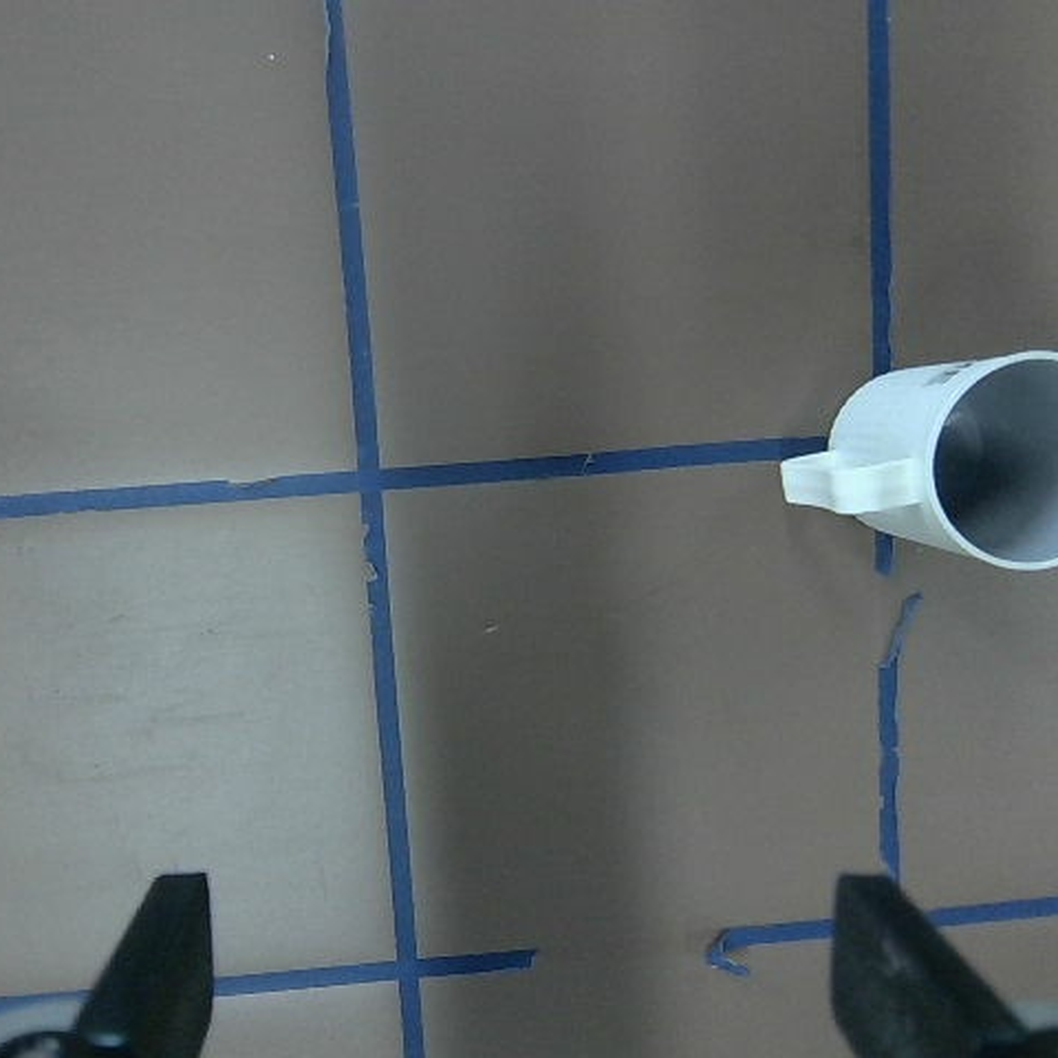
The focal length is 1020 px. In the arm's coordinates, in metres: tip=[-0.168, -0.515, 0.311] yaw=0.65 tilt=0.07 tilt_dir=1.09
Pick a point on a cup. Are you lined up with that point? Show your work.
Cup: pixel (995, 461)
Spot straight below the gripper: (423, 600)
Gap right in the image ≈ 0.261 m
Gap up in the image ≈ 0.061 m
Image right, in the arm's axes = (cos(yaw), sin(yaw)) = (cos(0.65), sin(0.65)) = (0.796, 0.605)
Image up, in the arm's axes = (-sin(yaw), cos(yaw)) = (-0.605, 0.796)
Move = gap right × image right + gap up × image up = 0.261 × (0.796, 0.605) + 0.061 × (-0.605, 0.796) = (0.171, 0.206) m
New position = tip + move = (-0.168, -0.515) + (0.171, 0.206) = (0.003, -0.309) m
Distance to move = √(0.171² + 0.206²) = 0.268 m
Lined up (within 0.02 m)? 0.268 ≥ 0.02, so no
